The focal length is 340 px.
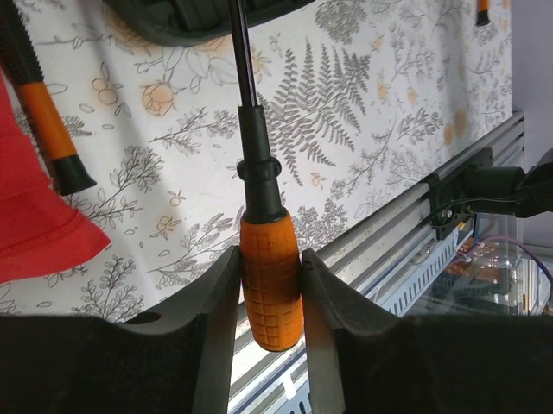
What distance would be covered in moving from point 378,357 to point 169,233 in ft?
0.556

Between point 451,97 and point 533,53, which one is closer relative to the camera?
point 451,97

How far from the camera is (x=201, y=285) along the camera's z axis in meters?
0.099

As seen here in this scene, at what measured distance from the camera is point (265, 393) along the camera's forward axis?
255 millimetres

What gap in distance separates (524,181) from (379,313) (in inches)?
16.17

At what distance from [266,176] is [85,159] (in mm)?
100

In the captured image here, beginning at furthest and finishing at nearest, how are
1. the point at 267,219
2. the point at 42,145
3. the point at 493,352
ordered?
the point at 42,145 > the point at 267,219 > the point at 493,352

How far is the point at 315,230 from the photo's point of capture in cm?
27.7

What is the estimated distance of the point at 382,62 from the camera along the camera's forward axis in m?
0.319

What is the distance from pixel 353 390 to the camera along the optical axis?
0.055 m

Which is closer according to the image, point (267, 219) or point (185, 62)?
point (267, 219)

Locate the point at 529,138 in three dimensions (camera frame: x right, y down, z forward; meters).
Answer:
(0.496, -0.145, 0.656)

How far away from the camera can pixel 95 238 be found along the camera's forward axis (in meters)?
0.153

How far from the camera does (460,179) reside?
44.3cm

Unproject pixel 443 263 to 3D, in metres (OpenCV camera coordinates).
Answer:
(0.222, 0.070, 0.449)

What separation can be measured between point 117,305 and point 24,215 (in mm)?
69

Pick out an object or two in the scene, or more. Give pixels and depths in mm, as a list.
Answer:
- screwdriver (269, 294): 132 mm

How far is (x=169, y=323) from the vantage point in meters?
0.069
